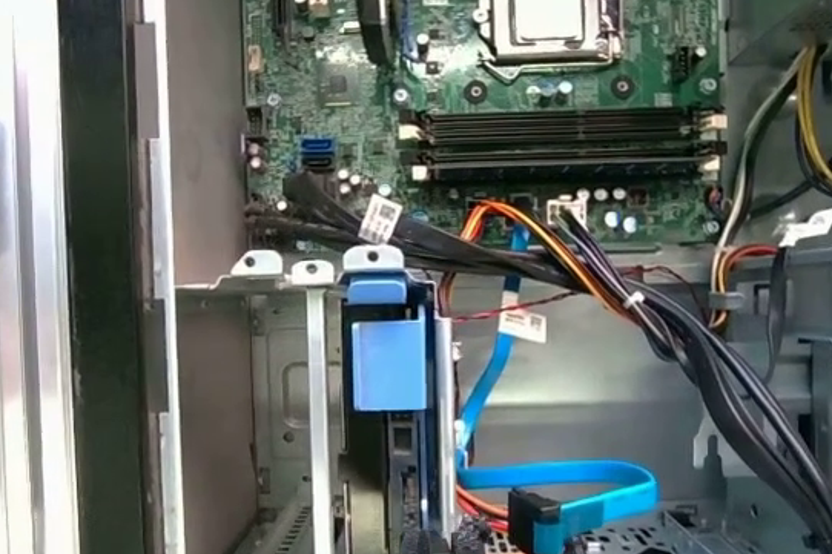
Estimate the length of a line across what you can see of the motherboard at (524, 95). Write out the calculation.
Actual size: about 24.3 cm
Endpoints: (246, 95), (720, 95)
Size in pixels = 720 - 246 = 474 px
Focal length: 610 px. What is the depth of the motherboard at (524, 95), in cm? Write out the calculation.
Distance from the camera = focal length * actual size / size in pixels = 610 * 24.3 / 474 = 31.3 cm
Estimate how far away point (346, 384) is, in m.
0.182
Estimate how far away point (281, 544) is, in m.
0.267
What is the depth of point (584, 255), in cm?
26.4
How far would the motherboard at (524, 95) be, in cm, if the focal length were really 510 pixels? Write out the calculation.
Distance from the camera = focal length * actual size / size in pixels = 510 * 24.3 / 474 = 26.1 cm
